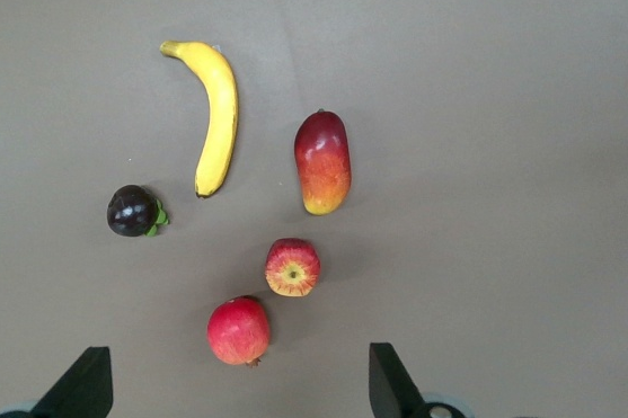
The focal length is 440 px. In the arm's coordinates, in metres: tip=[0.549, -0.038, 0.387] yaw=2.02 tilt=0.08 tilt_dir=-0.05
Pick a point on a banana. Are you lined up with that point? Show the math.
Banana: at (203, 60)
Going straight down, the gripper lands at: (274, 189)
Gap right in the picture ≈ -0.080 m
Gap up in the picture ≈ 0.157 m
Picture right, in the arm's axes = (cos(yaw), sin(yaw)) = (cos(2.02), sin(2.02)) = (-0.434, 0.901)
Picture up, in the arm's axes = (-sin(yaw), cos(yaw)) = (-0.901, -0.434)
Move = gap right × picture right + gap up × picture up = -0.080 × (-0.434, 0.901) + 0.157 × (-0.901, -0.434) = (-0.107, -0.140) m
New position = tip + move = (0.549, -0.038) + (-0.107, -0.140) = (0.442, -0.178) m
Length of the move = √((-0.107)² + (-0.140)²) = 0.176 m
Lined up (within 0.02 m)? 0.176 ≥ 0.02, so no
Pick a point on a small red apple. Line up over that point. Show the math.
Small red apple: at (293, 263)
Going straight down, the gripper lands at: (274, 189)
Gap right in the picture ≈ 0.022 m
Gap up in the picture ≈ -0.076 m
Picture right, in the arm's axes = (cos(yaw), sin(yaw)) = (cos(2.02), sin(2.02)) = (-0.434, 0.901)
Picture up, in the arm's axes = (-sin(yaw), cos(yaw)) = (-0.901, -0.434)
Move = gap right × picture right + gap up × picture up = 0.022 × (-0.434, 0.901) + (-0.076) × (-0.901, -0.434) = (0.059, 0.053) m
New position = tip + move = (0.549, -0.038) + (0.059, 0.053) = (0.608, 0.015) m
Length of the move = √(0.059² + 0.053²) = 0.079 m
Lined up before moving (within 0.02 m)? 0.079 ≥ 0.02, so no
